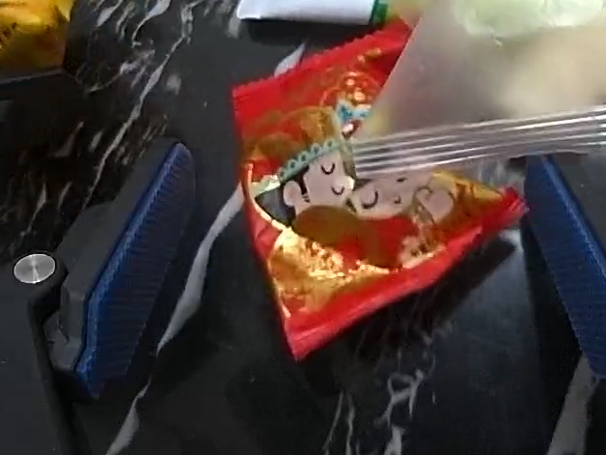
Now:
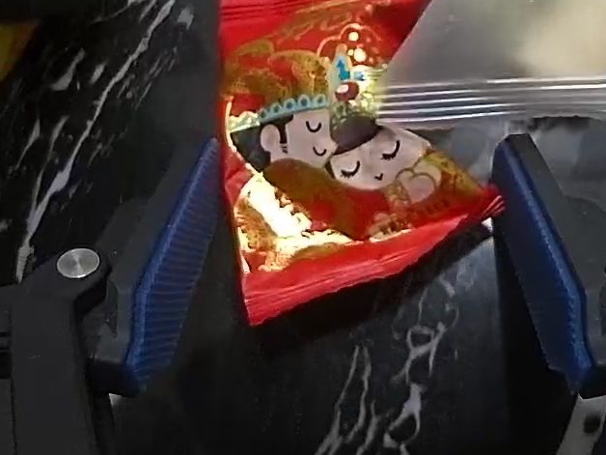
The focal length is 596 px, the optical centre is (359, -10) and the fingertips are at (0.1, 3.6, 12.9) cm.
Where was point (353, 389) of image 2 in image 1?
[339, 431]
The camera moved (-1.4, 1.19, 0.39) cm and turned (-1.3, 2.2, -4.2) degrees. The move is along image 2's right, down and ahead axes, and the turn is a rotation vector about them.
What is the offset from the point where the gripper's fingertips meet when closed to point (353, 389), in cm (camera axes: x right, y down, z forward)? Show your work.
Same point in image 1: (339, 431)
Lens distortion: too large to triangulate
Depth by eye: about 10.2 cm
Right of the camera: about -0.1 cm
Down from the camera: about 8.1 cm
Offset = (right, down, depth) - fingertips = (-0.1, 8.1, 10.2) - (0.1, 3.6, 12.9) = (-0.2, 4.5, -2.7) cm
If I closed now, would that point be between the fingertips? no
